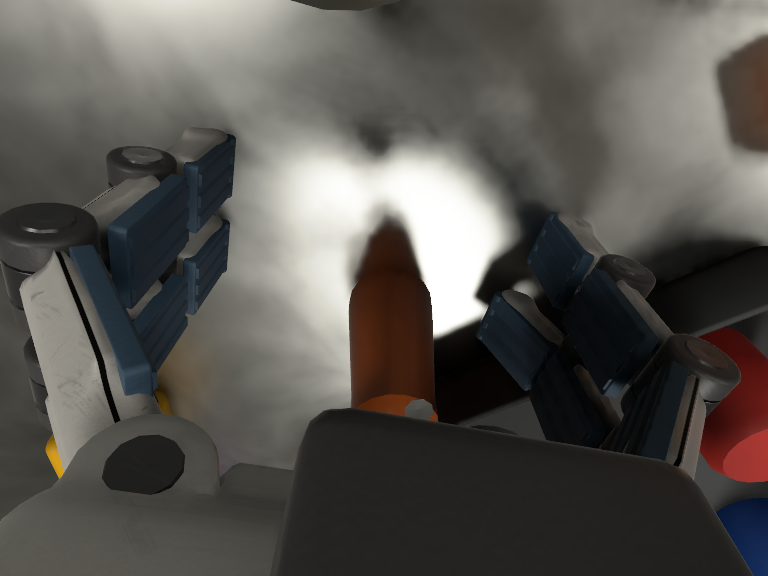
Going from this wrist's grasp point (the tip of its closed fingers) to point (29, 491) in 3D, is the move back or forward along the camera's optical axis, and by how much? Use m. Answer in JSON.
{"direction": "forward", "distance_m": 0.088}

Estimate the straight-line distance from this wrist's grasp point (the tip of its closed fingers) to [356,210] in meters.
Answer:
0.016

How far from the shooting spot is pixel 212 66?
0.127m

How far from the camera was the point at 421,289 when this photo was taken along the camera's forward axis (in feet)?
0.529

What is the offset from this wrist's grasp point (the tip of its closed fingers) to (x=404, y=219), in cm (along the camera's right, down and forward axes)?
(0.8, -1.1, 0.3)

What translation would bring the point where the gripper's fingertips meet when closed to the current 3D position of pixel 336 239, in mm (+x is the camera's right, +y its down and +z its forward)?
(-15, -5, 7)

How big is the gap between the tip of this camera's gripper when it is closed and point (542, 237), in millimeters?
52

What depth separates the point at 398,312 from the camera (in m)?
0.146

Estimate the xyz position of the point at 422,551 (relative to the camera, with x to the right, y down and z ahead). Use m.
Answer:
(0.002, 0.015, 0.026)

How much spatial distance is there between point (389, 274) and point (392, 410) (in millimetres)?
54

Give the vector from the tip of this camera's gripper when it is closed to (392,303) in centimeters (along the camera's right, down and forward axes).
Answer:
(0.4, 1.6, -0.1)

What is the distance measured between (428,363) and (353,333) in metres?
0.027

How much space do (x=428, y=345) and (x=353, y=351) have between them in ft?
0.075

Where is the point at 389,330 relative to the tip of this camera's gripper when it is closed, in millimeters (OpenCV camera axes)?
(3, 24, -10)

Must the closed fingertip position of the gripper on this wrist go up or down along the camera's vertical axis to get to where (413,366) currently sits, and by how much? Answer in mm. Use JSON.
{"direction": "down", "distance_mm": 33}

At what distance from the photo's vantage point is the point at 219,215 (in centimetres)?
15.2

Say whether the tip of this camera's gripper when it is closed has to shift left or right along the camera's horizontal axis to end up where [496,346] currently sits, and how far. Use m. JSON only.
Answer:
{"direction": "right", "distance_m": 0.039}

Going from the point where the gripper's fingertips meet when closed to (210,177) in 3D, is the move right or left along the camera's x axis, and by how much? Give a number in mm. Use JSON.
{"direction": "left", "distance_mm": 44}

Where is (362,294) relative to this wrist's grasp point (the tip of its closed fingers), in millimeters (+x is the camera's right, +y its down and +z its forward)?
(-6, 13, 9)

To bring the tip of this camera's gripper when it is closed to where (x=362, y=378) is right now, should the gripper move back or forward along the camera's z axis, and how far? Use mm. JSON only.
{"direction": "back", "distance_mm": 20}
